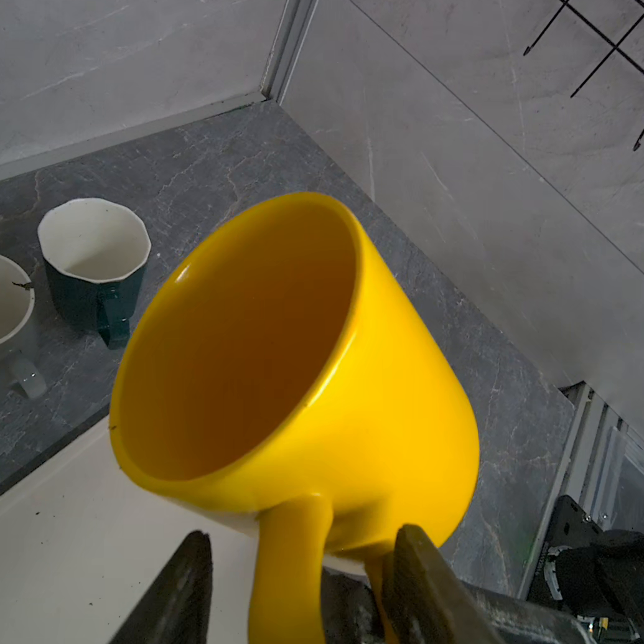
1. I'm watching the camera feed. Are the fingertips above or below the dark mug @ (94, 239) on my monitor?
Below
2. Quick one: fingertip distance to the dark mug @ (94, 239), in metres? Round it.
Approximately 0.36 m
